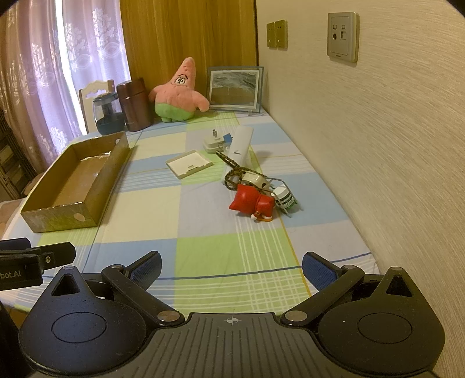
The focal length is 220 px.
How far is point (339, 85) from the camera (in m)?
0.291
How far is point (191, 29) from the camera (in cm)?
59.9
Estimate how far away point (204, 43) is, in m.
0.642
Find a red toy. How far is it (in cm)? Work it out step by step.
Pixel: (249, 201)
Edge pixels: (235, 195), (272, 212)
Size in pixels = sqrt((272 - 235)^2 + (212 - 195)^2) = 41 px
Actual size ≈ 6.4 cm
Distance from the camera = focal length * actual size / size in pixels = 220 * 6.4 / 41 = 34.3 cm
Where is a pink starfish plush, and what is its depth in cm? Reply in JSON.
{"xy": [176, 100], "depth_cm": 65.6}
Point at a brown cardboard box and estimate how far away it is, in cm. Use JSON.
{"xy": [70, 197], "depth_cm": 44.1}
